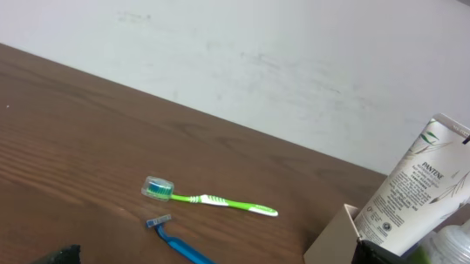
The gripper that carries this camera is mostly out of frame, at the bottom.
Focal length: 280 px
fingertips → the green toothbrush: 253 millimetres
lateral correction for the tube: right
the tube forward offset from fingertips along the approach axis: 128 millimetres
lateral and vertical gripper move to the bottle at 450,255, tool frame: right 205 millimetres / down 109 millimetres
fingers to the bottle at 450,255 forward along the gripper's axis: 109 millimetres
